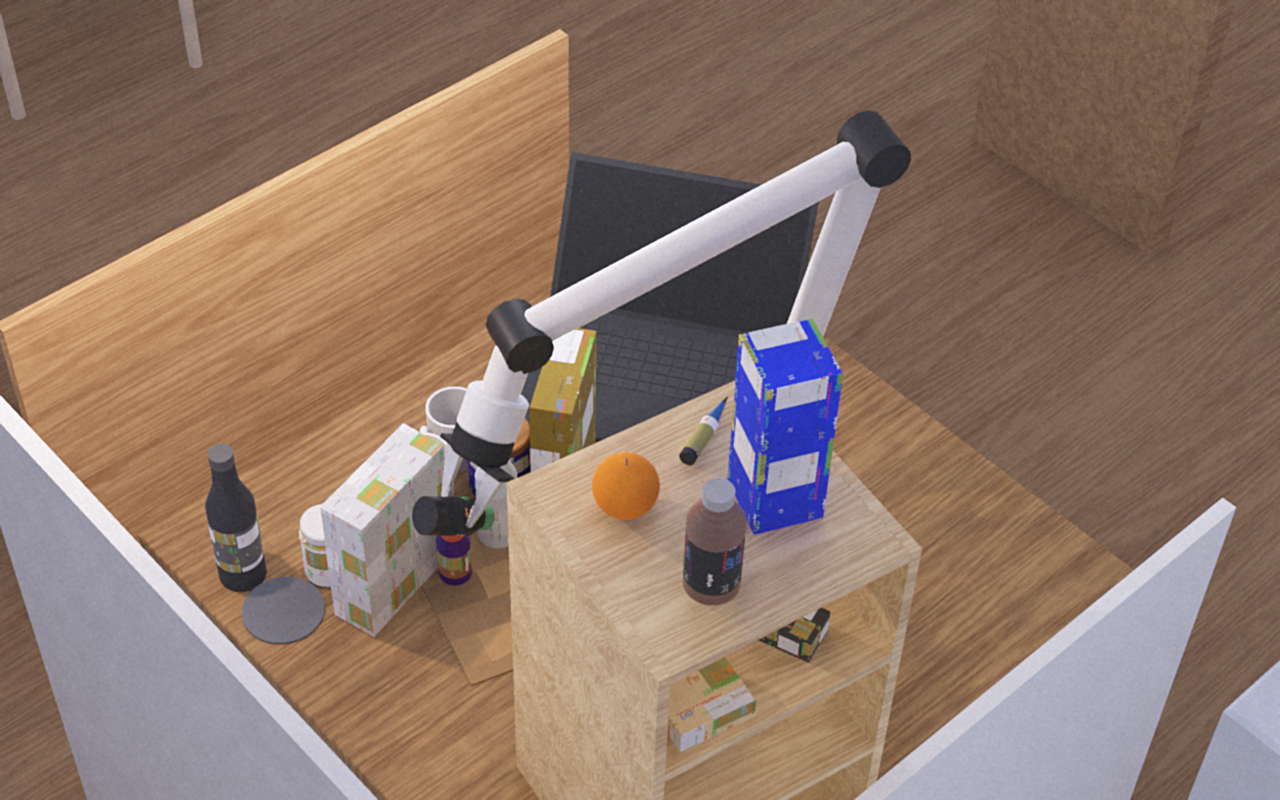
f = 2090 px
| distance from camera to the marker at (x=702, y=435) | 2.11 metres |
| distance from camera to the bottle at (x=714, y=545) | 1.92 metres |
| distance from camera to the box at (x=783, y=425) | 1.93 metres |
| distance from camera to the point at (x=802, y=765) | 2.26 metres |
| distance from camera to the point at (x=827, y=664) | 2.14 metres |
| distance from camera to the point at (x=424, y=774) | 2.45 metres |
| the point at (x=1087, y=318) compared to the point at (x=229, y=670), nearer | the point at (x=229, y=670) |
